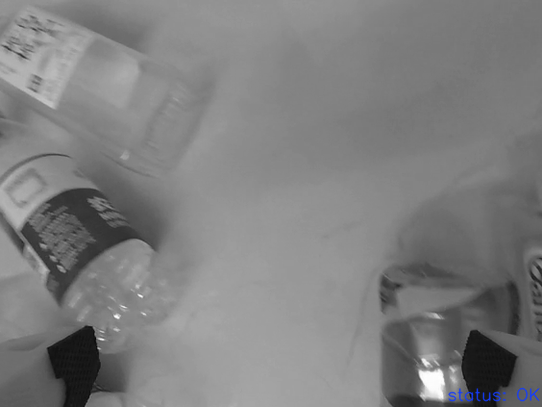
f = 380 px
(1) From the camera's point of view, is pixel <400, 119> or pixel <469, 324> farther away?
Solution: pixel <400, 119>
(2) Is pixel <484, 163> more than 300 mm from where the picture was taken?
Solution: nope
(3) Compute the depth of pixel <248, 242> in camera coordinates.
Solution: approx. 241 mm
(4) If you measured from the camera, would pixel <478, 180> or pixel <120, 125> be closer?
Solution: pixel <478, 180>
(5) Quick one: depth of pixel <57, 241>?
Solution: approx. 218 mm
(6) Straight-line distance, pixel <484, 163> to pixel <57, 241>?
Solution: approx. 244 mm
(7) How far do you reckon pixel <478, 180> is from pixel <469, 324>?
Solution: approx. 92 mm
